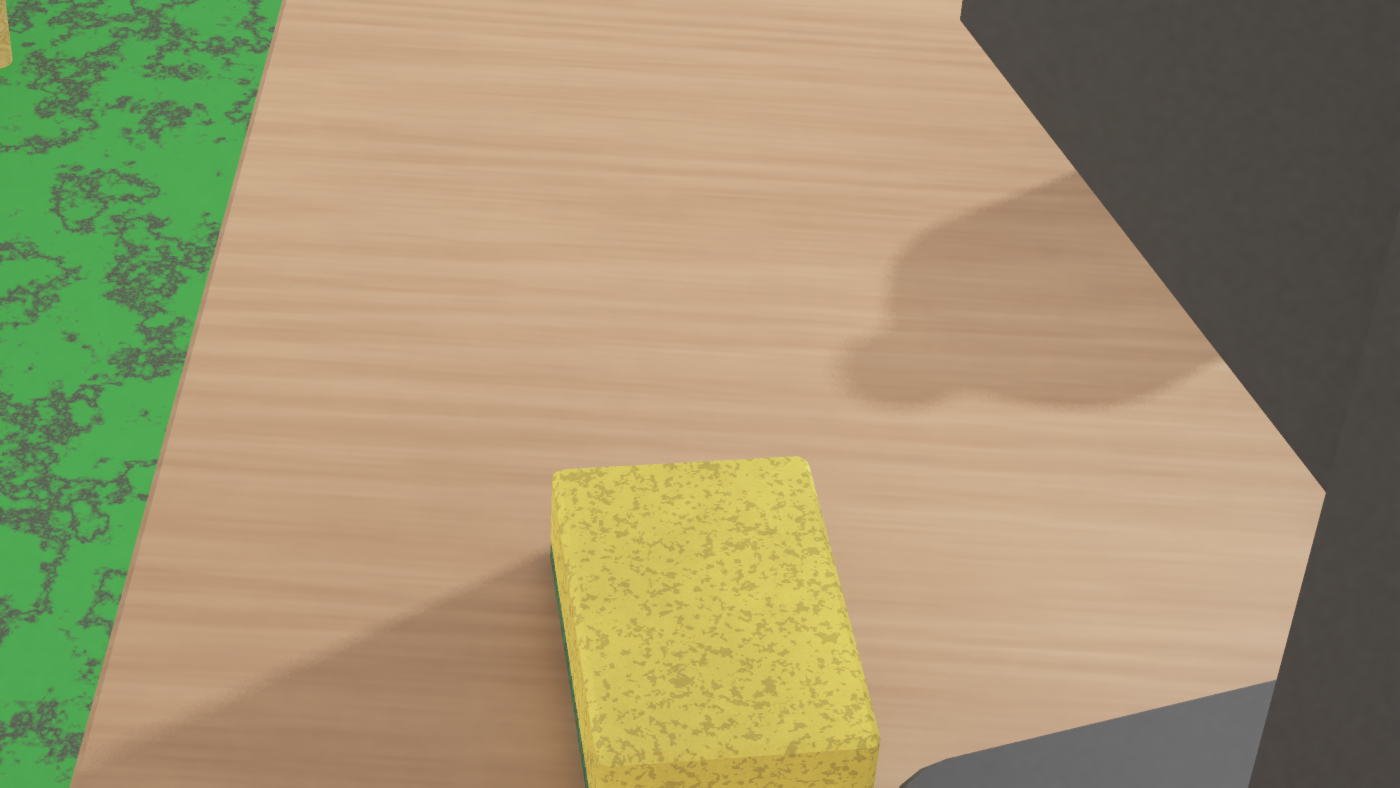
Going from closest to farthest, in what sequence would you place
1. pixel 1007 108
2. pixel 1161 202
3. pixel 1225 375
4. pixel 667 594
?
pixel 1161 202, pixel 667 594, pixel 1225 375, pixel 1007 108

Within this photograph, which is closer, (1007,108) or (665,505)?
(665,505)

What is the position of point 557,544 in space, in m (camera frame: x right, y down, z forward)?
(-0.038, 0.040, 0.757)

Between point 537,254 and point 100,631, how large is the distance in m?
1.14

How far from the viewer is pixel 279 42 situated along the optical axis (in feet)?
3.19

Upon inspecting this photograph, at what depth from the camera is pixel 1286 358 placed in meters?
0.63

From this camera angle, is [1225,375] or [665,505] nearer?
[665,505]

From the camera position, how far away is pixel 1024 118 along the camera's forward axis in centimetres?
96.0

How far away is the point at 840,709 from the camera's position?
700 mm

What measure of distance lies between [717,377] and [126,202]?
1557 millimetres

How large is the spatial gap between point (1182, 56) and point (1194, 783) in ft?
0.62

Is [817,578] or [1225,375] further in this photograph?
[1225,375]

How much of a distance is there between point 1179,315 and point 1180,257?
214 millimetres

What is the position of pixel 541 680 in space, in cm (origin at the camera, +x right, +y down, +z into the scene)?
(-4.2, 7.6, 74.6)

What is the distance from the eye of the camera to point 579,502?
753mm

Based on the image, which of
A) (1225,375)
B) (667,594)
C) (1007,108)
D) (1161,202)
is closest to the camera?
(1161,202)

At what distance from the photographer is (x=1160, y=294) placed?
889 mm

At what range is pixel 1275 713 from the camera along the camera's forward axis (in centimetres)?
61.0

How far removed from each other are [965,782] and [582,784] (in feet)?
0.32

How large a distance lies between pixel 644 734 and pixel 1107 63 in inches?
7.83

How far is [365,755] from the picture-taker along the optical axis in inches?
28.44

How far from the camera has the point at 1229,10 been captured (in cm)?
62.6

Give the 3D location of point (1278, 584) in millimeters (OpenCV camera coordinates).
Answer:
(162, 53, 790)
